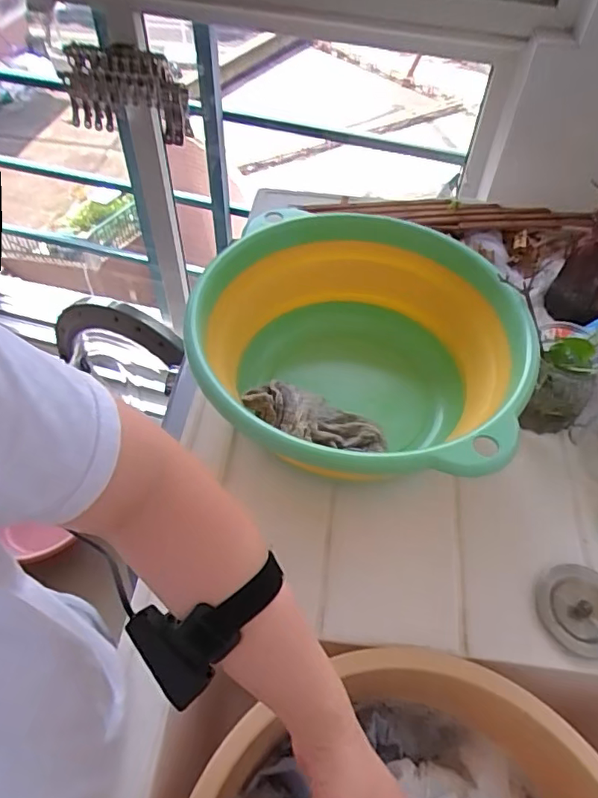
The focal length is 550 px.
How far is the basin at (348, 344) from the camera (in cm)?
62.6
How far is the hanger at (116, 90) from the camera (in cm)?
120.0
